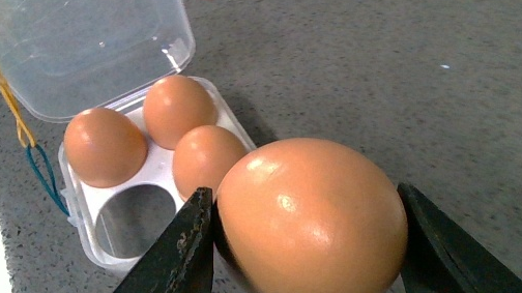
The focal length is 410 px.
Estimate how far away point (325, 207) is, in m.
0.081
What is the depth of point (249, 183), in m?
0.089
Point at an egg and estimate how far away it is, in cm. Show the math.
Position in the image: (314, 218)
Endpoints: (221, 228), (407, 228)
Span in pixels = 407 - 221 = 186 px
Physical span: about 3.9 cm
Distance = focal length * physical span / span in pixels = 410 * 3.9 / 186 = 8.6 cm
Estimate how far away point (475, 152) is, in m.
0.252
